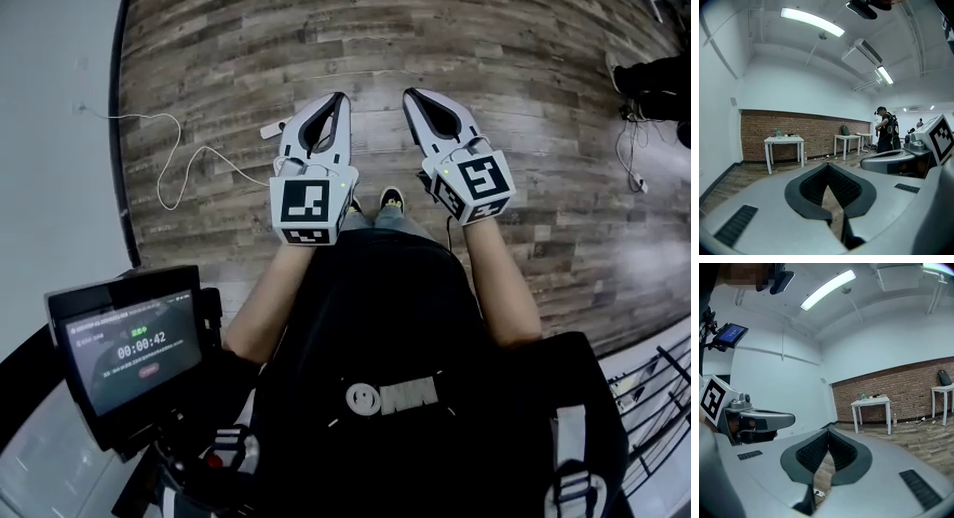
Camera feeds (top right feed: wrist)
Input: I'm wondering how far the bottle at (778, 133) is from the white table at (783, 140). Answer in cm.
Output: 25.5 cm
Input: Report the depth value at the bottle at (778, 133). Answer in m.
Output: 1.505 m
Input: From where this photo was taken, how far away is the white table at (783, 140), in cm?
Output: 142.3 cm
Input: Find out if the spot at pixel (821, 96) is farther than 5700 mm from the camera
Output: no
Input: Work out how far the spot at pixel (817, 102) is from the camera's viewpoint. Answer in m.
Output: 2.307 m
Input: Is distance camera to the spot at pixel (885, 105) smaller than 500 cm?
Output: yes
